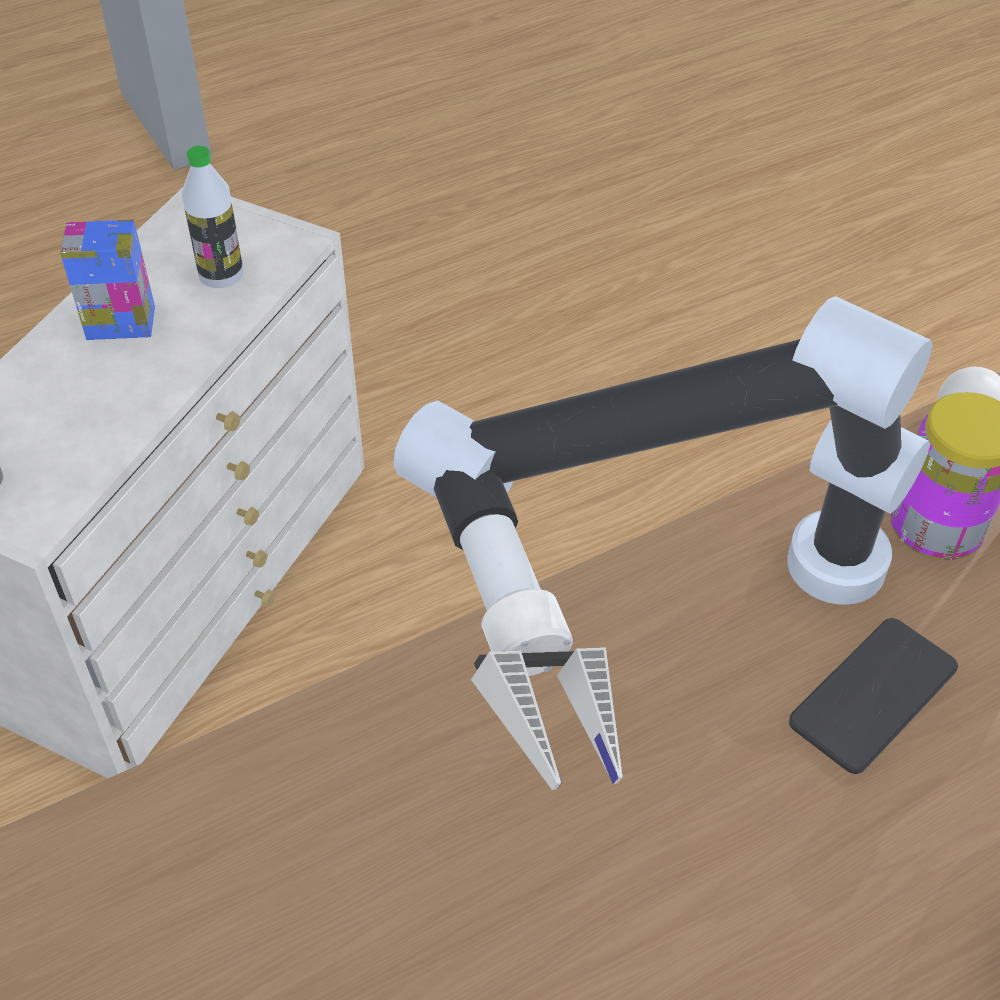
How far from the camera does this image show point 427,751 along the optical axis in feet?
3.684

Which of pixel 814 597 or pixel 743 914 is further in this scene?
pixel 814 597

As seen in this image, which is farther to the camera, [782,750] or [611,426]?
[782,750]

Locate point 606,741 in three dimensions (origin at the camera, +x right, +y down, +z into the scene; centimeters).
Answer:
(7.1, 16.0, 92.0)

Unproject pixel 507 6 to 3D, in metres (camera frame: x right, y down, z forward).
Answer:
(0.019, -1.227, 3.445)

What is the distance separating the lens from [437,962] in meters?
1.009

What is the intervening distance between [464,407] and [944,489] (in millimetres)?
1438

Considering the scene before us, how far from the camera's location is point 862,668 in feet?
3.830

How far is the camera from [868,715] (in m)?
1.137

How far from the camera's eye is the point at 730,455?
246.6cm

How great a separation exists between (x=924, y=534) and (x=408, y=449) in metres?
0.488

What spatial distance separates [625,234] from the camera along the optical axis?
9.407 feet

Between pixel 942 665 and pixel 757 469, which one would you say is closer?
pixel 942 665

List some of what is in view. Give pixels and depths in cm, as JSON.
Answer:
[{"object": "jar", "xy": [954, 479], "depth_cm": 116.9}]

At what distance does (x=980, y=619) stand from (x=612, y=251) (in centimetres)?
174.3

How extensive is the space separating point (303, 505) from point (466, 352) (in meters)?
0.541

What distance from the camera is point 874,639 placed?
3.893ft

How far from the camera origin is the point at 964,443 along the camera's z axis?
1158 millimetres
